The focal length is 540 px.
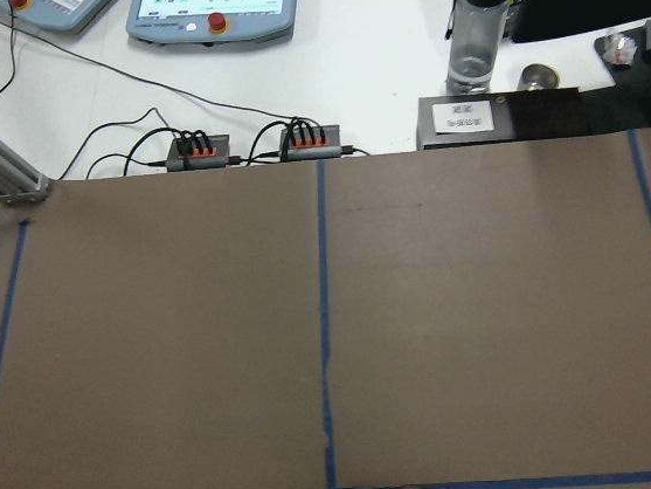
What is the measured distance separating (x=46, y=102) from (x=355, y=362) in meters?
0.726

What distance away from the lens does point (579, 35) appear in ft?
2.815

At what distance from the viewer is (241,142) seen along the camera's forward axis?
866mm

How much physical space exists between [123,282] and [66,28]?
573mm

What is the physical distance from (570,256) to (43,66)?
0.933 meters

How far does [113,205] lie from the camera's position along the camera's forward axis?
72.6 centimetres

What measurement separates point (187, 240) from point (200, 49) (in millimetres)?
425

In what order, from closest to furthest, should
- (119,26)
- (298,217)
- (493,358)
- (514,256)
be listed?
(493,358) → (514,256) → (298,217) → (119,26)

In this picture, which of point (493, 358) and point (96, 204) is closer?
point (493, 358)

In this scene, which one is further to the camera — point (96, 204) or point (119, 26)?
point (119, 26)

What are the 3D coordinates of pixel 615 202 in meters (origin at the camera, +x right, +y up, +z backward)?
(0.351, 0.050, -0.641)

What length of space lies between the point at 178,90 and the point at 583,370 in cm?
74.5

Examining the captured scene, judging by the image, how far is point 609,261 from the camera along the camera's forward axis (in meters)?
0.617

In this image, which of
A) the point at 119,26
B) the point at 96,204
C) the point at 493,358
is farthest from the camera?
the point at 119,26

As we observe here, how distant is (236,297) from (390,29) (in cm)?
54.5

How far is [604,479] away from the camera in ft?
1.766

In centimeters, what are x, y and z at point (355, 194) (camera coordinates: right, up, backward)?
(3.9, 6.4, -68.8)

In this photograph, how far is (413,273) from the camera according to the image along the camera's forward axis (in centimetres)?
64.0

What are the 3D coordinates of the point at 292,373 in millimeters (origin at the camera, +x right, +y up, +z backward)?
(-37, -146, -616)

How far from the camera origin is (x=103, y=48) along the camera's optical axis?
979mm

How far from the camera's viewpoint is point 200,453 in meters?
0.597

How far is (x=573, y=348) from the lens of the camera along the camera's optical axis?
586 mm
